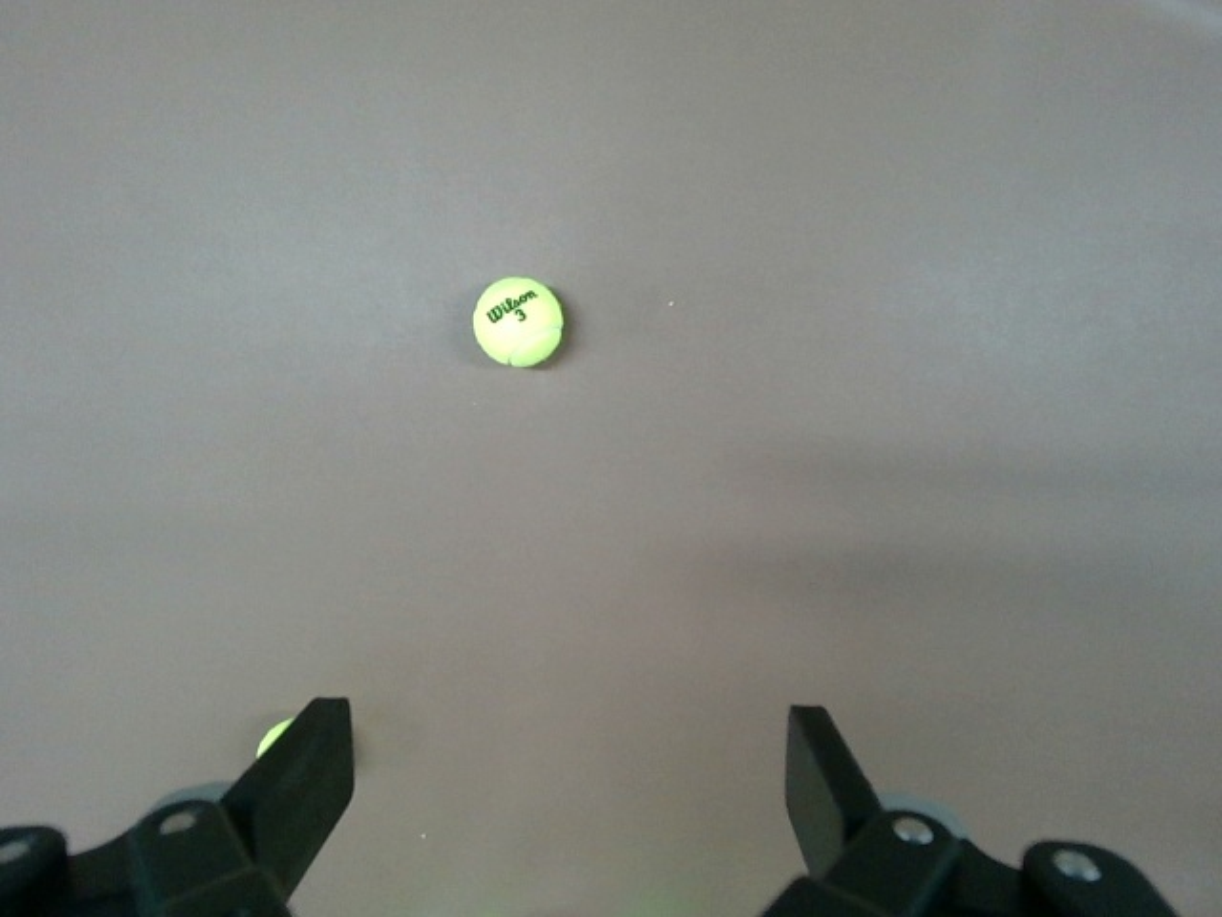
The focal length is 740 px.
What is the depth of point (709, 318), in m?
0.606
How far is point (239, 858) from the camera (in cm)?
10.0
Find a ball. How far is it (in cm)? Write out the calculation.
Position in the image: (520, 321)
Edge pixels: (472, 322), (564, 322)
Size in pixels = 564 − 472 = 92 px
True size ≈ 6.9 cm
Distance = focal length × true size ÷ size in pixels = 740 × 6.9 ÷ 92 = 55.5 cm
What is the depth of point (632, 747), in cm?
66.1
